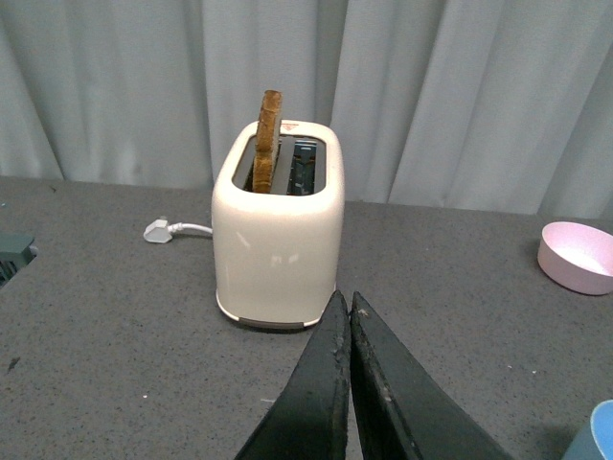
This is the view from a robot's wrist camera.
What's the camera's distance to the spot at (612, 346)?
It's 43.7 cm away.
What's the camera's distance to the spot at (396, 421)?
It's 6.2 cm away.
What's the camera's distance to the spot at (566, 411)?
It's 36.8 cm away.
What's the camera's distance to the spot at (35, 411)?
It's 33.4 cm away.
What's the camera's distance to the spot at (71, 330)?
It's 40.6 cm away.
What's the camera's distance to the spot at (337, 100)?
It's 55.4 cm away.
